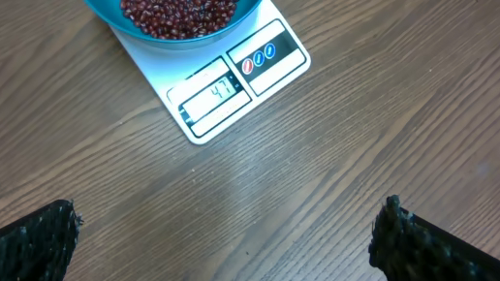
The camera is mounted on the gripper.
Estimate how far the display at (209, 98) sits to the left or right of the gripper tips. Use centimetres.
It comes to 2.1 centimetres to the left.
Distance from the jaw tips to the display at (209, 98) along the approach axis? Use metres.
Around 0.213 metres to go.
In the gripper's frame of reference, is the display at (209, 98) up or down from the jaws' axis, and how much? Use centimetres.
It's 5.7 centimetres down in the gripper's frame.
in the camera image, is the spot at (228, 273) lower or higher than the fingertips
The spot at (228, 273) is lower in the camera image.
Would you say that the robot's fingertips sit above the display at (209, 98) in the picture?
No.
